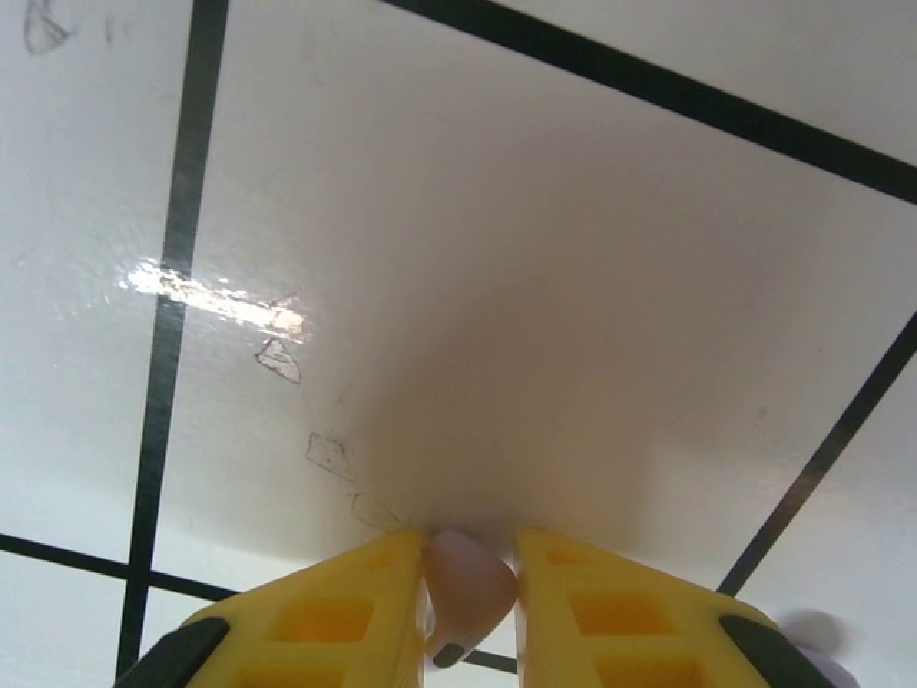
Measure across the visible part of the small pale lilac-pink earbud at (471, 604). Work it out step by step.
Physical span ~ 1.7 cm
Edges: (467, 536), (475, 647)
Apparent span = sqrt((475 - 467)**2 + (647 - 536)**2) = 111 px
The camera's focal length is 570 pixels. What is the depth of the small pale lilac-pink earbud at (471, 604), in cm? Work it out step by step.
Depth = focal length * physical span / apparent span = 570 * 1.7 / 111 = 8.7 cm
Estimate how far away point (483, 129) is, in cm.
6.8
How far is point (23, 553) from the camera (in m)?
0.098
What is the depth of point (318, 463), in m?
0.088
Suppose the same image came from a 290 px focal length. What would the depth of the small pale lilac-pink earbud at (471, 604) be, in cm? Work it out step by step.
Depth = focal length * physical span / apparent span = 290 * 1.7 / 111 = 4.4 cm
